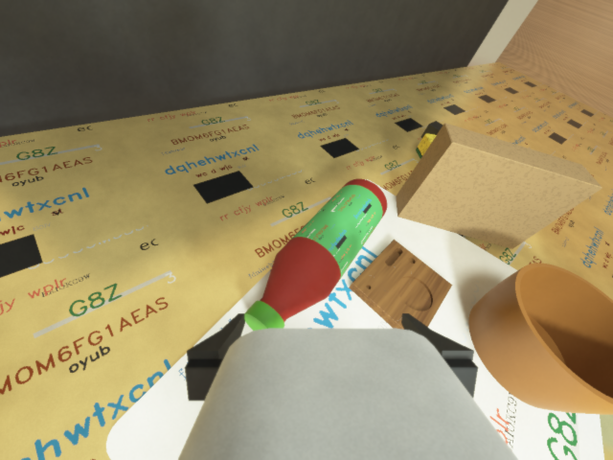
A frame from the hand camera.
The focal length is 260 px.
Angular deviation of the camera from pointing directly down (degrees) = 40
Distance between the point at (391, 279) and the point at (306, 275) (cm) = 11.2
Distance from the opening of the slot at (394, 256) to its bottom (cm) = 0.7
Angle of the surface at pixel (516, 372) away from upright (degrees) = 6
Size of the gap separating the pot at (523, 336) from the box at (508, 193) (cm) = 8.2
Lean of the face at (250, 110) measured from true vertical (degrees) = 90
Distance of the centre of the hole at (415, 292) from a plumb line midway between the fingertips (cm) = 13.1
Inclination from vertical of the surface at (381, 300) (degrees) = 89
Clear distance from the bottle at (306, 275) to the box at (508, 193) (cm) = 4.7
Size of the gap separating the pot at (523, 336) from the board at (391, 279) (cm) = 2.8
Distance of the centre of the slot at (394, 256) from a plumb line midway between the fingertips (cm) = 14.4
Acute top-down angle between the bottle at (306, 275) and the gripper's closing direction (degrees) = 56
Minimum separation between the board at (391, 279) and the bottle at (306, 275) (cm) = 1.6
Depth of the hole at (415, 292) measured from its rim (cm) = 0.3
